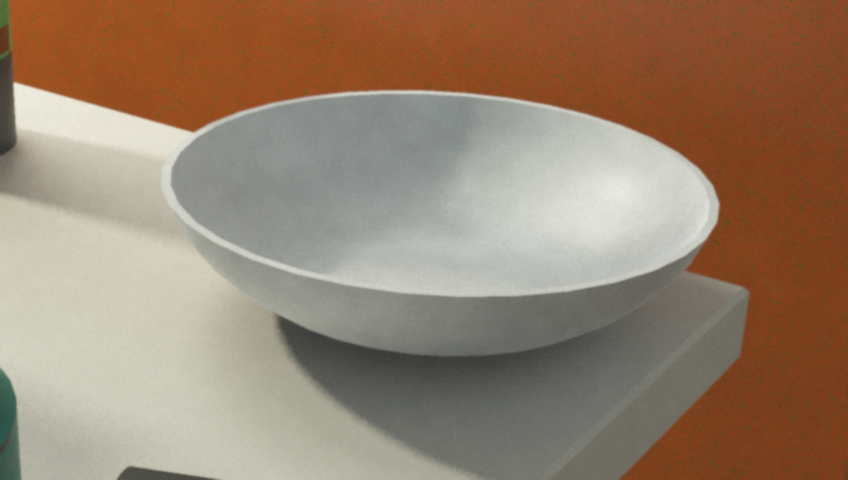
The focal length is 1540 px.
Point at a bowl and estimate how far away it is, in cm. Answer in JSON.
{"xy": [438, 217], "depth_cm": 57.5}
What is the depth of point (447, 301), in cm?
42.9
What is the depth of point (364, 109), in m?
0.587
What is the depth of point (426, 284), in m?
0.527
